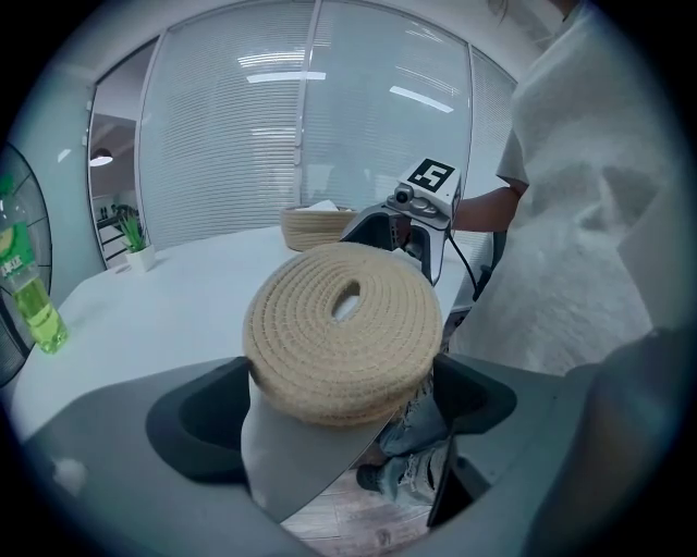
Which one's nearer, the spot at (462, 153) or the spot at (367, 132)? The spot at (367, 132).
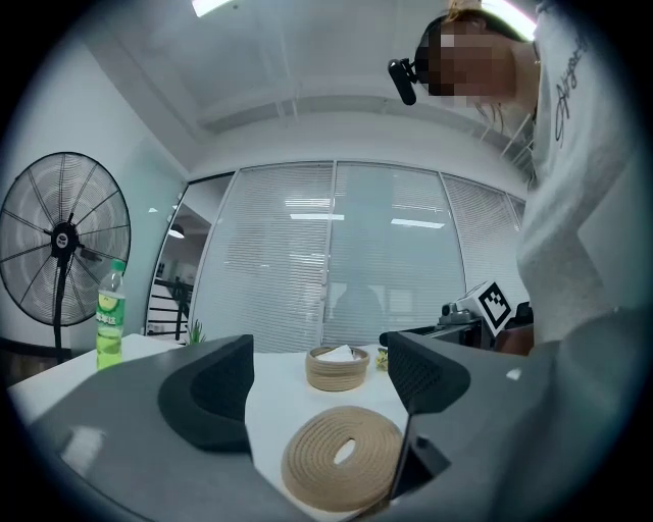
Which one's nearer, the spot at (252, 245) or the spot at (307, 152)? The spot at (252, 245).
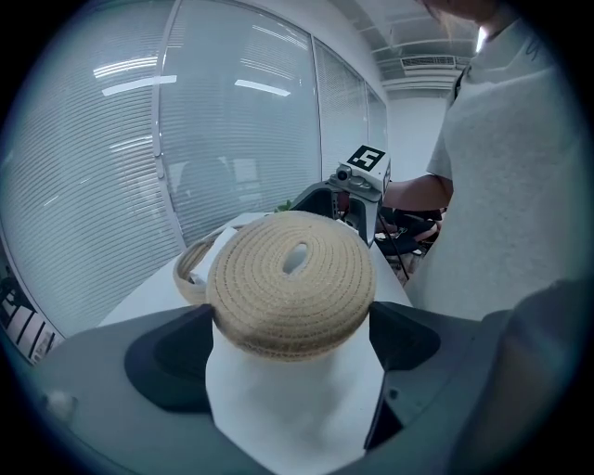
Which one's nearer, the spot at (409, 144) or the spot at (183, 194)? The spot at (183, 194).
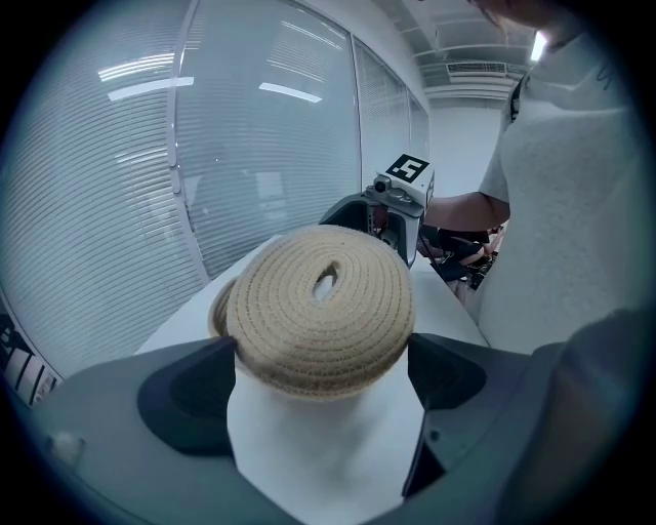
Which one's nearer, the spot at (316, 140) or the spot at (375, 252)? The spot at (375, 252).
